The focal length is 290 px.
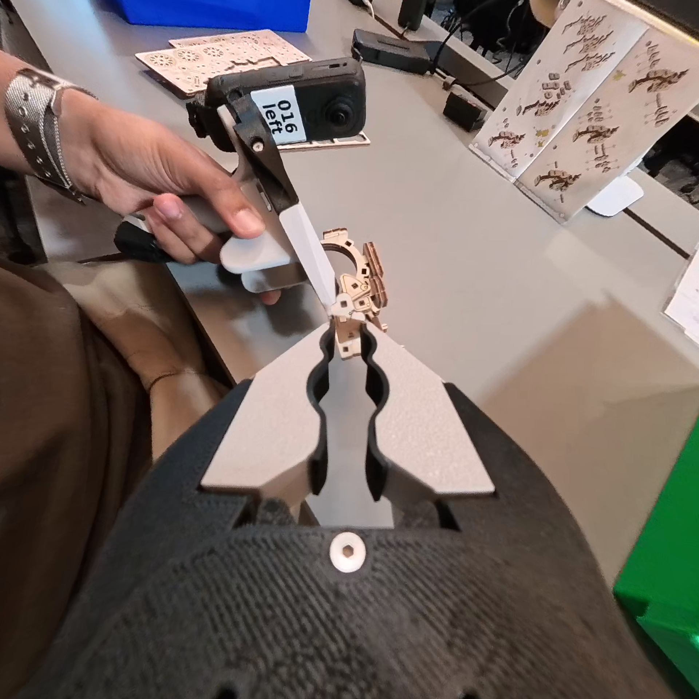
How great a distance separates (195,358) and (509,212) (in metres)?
0.40

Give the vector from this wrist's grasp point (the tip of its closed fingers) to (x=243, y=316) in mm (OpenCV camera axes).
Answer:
(-82, -11, 73)

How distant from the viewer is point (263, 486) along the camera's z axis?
64 mm

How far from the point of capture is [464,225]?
0.34 metres

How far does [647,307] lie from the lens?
33.5cm

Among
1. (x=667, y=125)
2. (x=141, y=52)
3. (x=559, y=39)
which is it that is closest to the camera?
(x=667, y=125)

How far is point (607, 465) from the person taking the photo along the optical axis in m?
0.23

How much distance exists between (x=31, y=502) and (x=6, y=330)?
100 mm

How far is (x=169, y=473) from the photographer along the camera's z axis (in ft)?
0.22

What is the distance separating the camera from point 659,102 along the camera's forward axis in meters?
0.30

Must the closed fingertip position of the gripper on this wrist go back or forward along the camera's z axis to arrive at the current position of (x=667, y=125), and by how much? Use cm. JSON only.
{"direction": "forward", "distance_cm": 14.6}

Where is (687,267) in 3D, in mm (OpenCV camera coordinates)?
(457, -111, 396)

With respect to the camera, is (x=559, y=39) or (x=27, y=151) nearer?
(x=27, y=151)

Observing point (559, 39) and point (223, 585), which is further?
point (559, 39)

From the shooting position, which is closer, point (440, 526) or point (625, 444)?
point (440, 526)

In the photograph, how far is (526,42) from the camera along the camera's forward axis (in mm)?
1458

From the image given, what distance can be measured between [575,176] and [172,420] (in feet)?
1.67

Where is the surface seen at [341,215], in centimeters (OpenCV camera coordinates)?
(-0.8, -13.8, 30.3)

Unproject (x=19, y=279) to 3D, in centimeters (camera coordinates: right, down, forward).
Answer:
(-22.9, -4.9, 20.4)

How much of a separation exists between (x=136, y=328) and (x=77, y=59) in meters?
0.33

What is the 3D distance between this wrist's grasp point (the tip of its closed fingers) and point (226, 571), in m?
0.12

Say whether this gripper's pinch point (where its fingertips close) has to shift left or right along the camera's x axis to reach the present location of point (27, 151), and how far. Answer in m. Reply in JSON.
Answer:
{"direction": "left", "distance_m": 0.200}

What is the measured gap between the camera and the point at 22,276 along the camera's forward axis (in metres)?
0.23

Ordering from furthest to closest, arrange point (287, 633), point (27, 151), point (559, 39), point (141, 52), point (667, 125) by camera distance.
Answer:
point (141, 52) → point (559, 39) → point (667, 125) → point (27, 151) → point (287, 633)

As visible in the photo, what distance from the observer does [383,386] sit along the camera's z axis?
97mm

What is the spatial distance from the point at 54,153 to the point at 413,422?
26.6 cm
